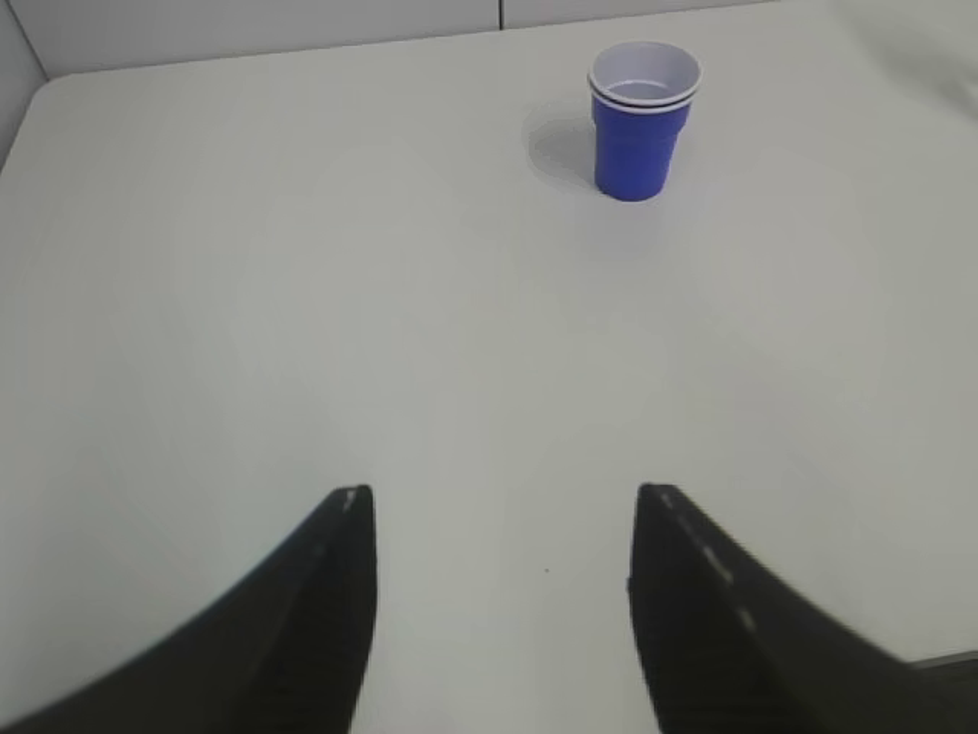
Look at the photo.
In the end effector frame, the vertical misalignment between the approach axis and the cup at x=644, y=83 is 54 mm up.
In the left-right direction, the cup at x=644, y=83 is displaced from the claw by 94 mm to the right.
